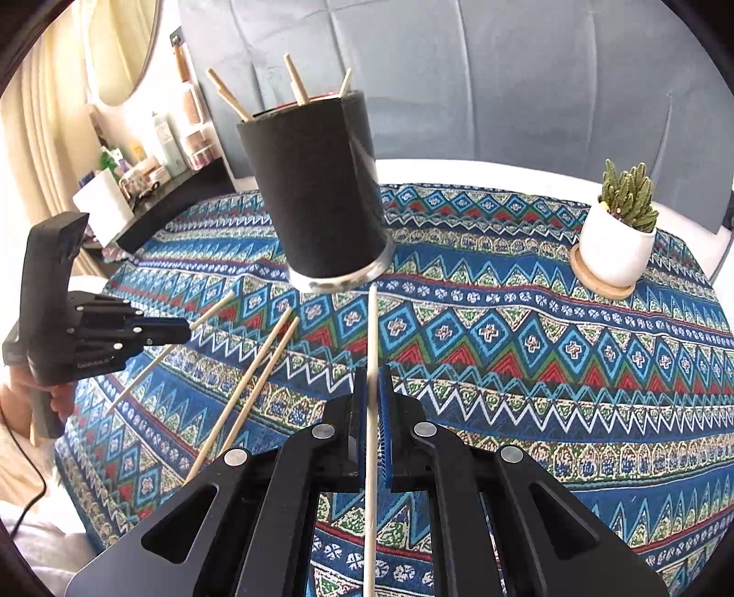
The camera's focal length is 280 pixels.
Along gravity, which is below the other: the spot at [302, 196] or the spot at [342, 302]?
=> the spot at [342, 302]
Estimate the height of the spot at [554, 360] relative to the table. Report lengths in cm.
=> 0.0 cm
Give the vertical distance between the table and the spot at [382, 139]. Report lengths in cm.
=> 4.7 cm
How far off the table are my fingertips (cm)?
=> 5.6 cm
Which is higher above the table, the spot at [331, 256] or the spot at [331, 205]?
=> the spot at [331, 205]
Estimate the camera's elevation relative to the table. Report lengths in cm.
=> 17.4 cm
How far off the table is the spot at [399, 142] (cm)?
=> 4.0 cm
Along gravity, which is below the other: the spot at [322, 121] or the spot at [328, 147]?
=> the spot at [328, 147]
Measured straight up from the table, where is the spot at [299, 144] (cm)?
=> 13.4 cm
